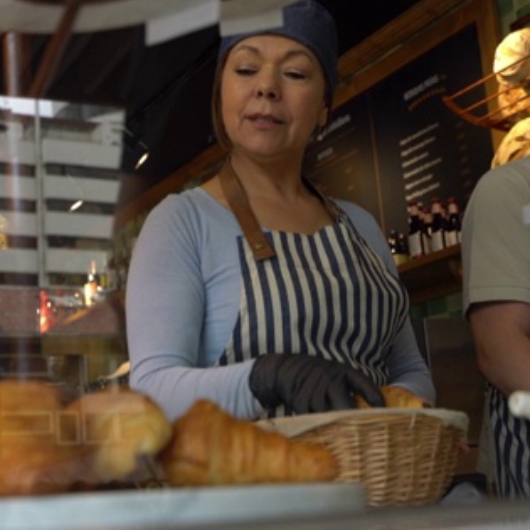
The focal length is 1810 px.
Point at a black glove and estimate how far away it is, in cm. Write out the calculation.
Position in the image: (308, 384)
Opposite edges: (249, 376), (382, 396)
Size in the image = sqrt((382 - 249)**2 + (396 - 376)**2) = 134 px
Real size ~ 18.1 cm
Distance = focal length * real size / size in the image = 1810 * 18.1 / 134 = 244.5 cm
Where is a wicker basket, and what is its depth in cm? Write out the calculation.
Position in the image: (387, 450)
Opposite edges: (261, 423), (456, 461)
Size in the image = sqrt((456 - 261)**2 + (461 - 423)**2) = 199 px
Real size ~ 25.0 cm
Distance = focal length * real size / size in the image = 1810 * 25.0 / 199 = 227.4 cm
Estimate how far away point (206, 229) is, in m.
2.710
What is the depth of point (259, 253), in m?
2.713
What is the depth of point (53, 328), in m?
2.280
